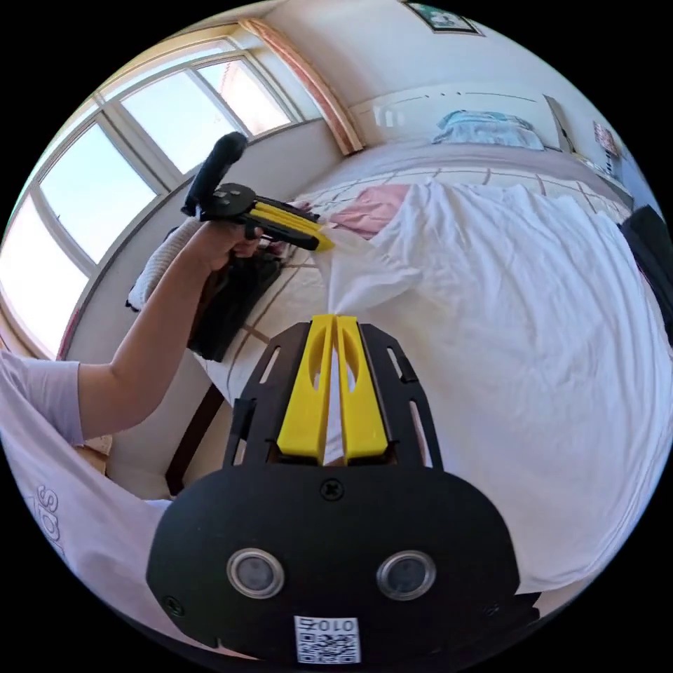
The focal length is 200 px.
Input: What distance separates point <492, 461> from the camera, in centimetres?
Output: Approx. 12.5 cm.
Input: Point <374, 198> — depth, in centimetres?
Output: Approx. 43.4 cm.
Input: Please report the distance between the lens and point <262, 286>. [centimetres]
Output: Approx. 44.8 cm.
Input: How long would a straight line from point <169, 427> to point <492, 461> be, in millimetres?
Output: Approx. 1714 mm.
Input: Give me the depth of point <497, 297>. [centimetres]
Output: Approx. 19.4 cm.
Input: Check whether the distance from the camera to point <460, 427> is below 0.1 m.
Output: No.
